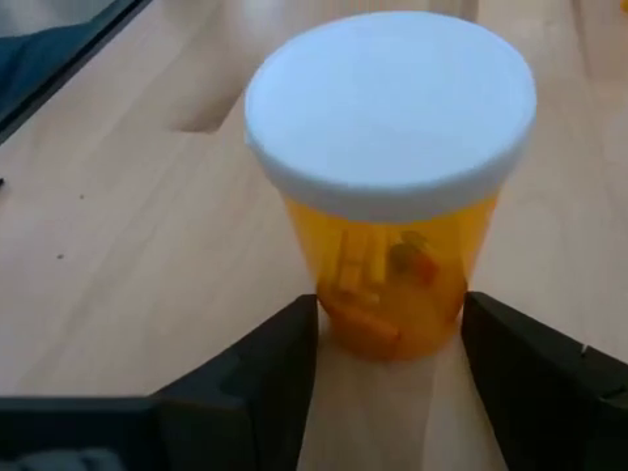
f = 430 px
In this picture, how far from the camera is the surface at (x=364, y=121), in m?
about 0.06m
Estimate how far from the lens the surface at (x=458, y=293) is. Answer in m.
about 0.08m
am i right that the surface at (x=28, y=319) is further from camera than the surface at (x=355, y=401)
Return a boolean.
true
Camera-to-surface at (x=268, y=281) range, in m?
about 0.12m
